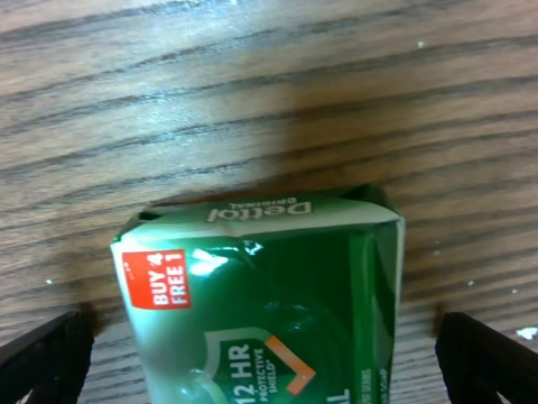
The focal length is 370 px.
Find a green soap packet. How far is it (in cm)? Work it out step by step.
Pixel: (262, 303)
Edges: (122, 294), (400, 294)
Span in pixels = 400 - 122 = 278 px
Actual span ~ 5.3 cm
Distance from the camera = focal length * actual span / span in pixels = 370 * 5.3 / 278 = 7.1 cm
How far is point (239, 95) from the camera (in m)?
0.079
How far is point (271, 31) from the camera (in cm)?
7.5
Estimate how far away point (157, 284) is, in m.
0.067
